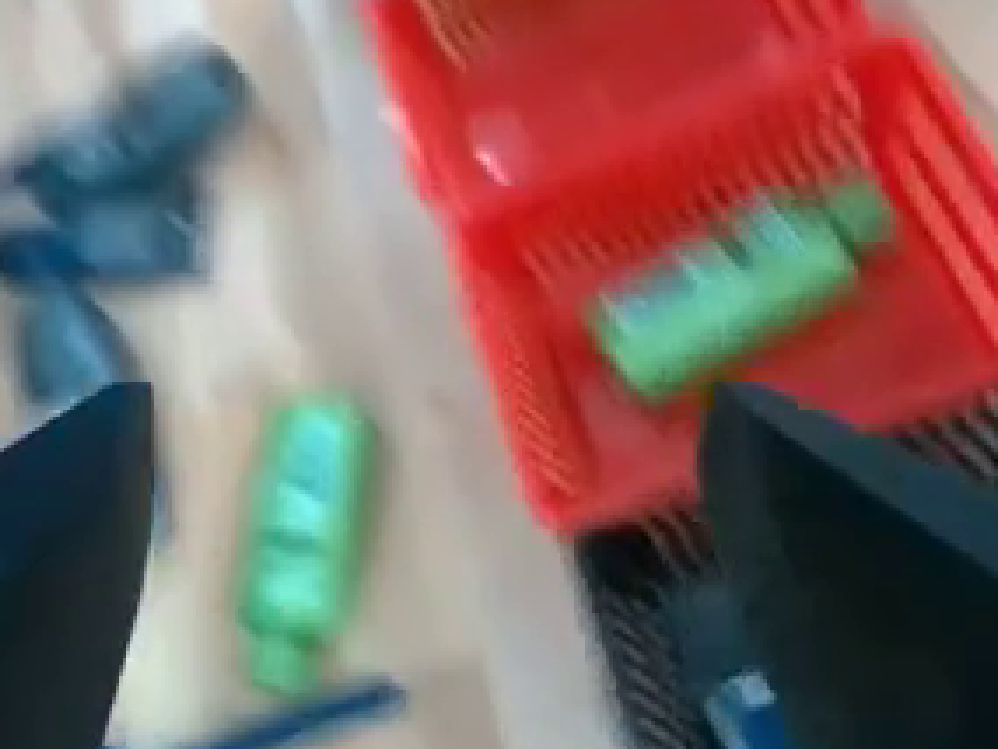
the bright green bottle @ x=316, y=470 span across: 38 millimetres
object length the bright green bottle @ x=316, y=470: 99 millimetres
